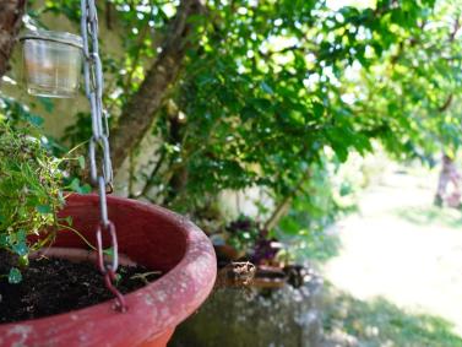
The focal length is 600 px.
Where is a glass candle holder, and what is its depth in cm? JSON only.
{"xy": [52, 63], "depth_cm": 73.3}
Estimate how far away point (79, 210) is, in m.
0.715
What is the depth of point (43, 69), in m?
0.733
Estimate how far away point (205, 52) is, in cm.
108.2
